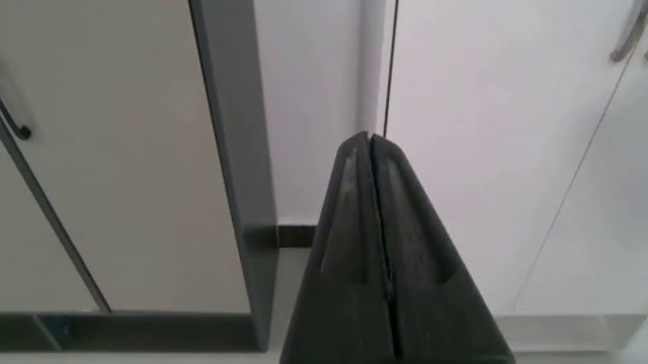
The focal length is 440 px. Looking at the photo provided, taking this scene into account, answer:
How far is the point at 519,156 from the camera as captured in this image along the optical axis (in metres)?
0.516

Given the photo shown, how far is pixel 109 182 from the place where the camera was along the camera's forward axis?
0.544m

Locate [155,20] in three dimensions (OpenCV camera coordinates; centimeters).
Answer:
(-15.9, -15.2, 41.5)

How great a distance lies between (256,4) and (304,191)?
376mm

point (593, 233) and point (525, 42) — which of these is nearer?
point (525, 42)

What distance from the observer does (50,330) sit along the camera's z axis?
71.8 cm

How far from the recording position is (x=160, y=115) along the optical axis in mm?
483

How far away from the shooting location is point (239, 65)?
57.1 cm

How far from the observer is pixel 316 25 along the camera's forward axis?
67.3 centimetres

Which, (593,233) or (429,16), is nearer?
(429,16)

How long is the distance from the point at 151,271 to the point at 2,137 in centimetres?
26.4

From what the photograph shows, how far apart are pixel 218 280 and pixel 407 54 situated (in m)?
0.436

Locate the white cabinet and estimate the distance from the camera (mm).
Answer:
(513,95), 463 mm

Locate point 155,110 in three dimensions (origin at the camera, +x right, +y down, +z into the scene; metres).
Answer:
(-0.181, -0.078, 0.478)

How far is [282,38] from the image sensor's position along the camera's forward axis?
687 mm

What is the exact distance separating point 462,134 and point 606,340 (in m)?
0.439

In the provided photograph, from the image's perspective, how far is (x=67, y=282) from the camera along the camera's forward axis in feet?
2.203
